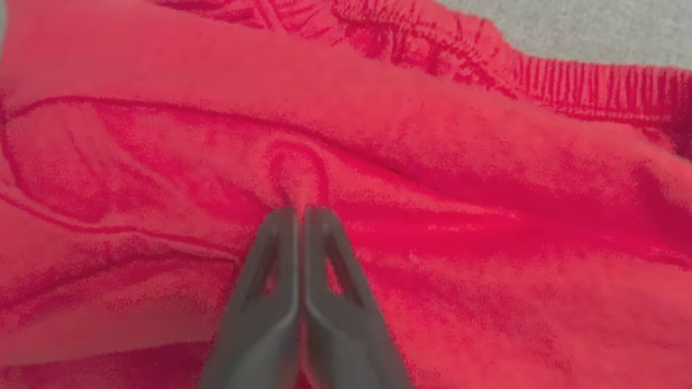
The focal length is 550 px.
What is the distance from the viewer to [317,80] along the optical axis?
0.116 meters

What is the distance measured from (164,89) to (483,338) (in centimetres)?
8.2

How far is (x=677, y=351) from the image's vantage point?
0.106m

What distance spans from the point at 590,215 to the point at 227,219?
0.075 meters

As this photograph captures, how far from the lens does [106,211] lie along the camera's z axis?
0.371 feet

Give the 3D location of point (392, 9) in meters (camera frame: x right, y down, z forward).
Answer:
(0.012, -0.048, 0.143)

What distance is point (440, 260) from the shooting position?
0.113 meters

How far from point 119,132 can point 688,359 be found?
0.395 ft

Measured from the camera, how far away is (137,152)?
0.370 ft

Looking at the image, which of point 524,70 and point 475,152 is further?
point 524,70

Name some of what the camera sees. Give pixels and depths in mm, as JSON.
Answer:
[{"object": "garment", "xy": [446, 207], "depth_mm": 117}]

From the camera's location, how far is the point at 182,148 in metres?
0.113

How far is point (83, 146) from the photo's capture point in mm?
113

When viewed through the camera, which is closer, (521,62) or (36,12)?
(36,12)

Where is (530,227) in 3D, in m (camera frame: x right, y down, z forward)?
(0.038, 0.007, 0.118)

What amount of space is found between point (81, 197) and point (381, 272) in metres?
0.065

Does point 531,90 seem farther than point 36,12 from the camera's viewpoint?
Yes

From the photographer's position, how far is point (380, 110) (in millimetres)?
114
